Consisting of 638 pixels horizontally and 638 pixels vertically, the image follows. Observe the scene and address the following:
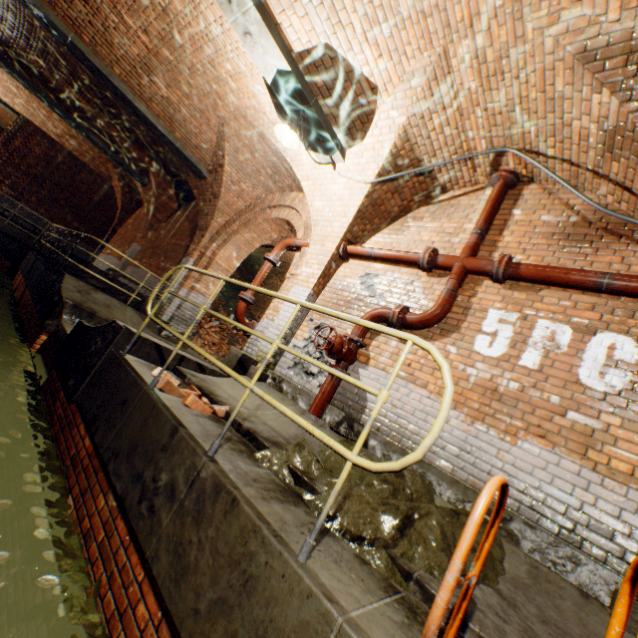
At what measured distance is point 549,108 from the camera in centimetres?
355

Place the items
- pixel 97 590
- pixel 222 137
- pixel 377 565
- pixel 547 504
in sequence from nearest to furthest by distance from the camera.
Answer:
pixel 377 565, pixel 97 590, pixel 547 504, pixel 222 137

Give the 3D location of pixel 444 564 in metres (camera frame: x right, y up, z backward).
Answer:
(0.83, -1.63, -2.11)

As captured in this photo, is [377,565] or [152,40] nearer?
[377,565]

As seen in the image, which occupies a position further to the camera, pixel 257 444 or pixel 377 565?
pixel 257 444

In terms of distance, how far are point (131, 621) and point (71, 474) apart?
1.78 metres

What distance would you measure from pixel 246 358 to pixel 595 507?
14.8ft

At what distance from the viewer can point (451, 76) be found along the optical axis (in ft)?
12.6

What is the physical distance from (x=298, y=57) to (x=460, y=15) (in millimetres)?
2028

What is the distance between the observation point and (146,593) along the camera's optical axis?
2004mm

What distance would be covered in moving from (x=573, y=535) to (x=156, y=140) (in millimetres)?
11896

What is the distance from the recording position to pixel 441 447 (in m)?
3.55

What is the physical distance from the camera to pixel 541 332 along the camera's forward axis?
11.7 feet

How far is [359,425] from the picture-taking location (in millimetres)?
4082

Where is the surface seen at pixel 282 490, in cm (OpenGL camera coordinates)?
(-27, -129, -240)

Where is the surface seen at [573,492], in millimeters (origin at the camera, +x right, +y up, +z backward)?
(2247, -1535, -2814)

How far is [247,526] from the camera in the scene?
177 cm

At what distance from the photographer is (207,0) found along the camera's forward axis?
14.2ft

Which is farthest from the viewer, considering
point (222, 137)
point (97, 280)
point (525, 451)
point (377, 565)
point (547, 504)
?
point (97, 280)

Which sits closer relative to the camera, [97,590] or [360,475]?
[97,590]

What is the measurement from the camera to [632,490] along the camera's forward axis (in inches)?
104

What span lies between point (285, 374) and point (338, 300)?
60.3 inches

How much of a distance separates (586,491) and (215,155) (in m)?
9.13
